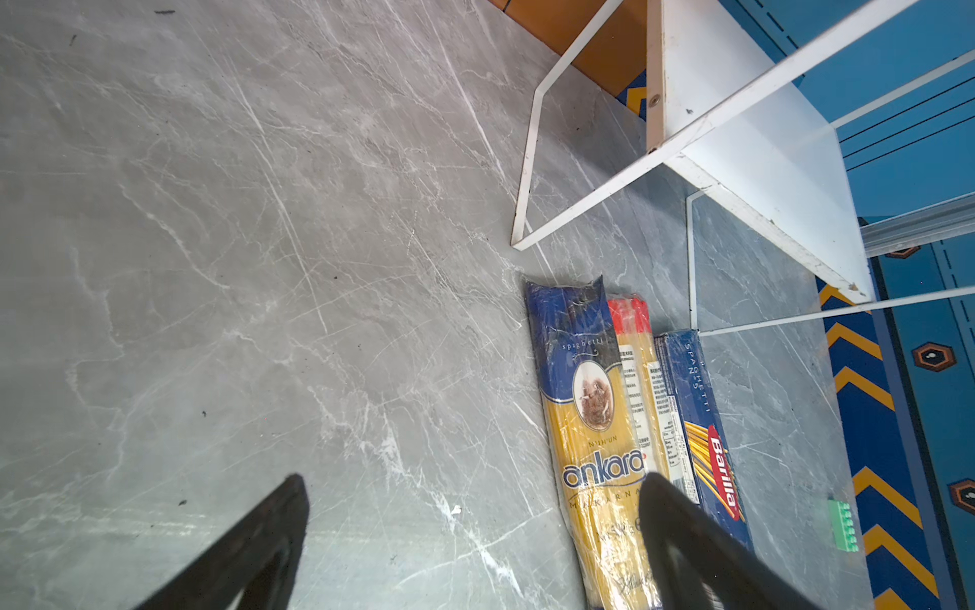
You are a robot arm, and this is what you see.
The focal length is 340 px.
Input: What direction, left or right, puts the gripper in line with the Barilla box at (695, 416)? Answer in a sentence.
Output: From the hand's current position, the Barilla box at (695, 416) is to the right.
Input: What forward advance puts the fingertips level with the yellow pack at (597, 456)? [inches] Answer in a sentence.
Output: The remaining forward travel before the fingers are even with the yellow pack at (597, 456) is 5.5 inches.
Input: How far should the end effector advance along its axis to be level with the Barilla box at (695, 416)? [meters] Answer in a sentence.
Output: For the fingertips to be even with the Barilla box at (695, 416), the arm must advance 0.201 meters.
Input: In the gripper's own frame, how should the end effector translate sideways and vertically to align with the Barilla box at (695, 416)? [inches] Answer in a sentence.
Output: The gripper should go 9.1 inches to the right and 6.8 inches down.
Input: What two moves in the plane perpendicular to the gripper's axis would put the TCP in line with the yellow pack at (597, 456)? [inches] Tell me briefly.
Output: Shift 4.1 inches to the right and 5.9 inches down.
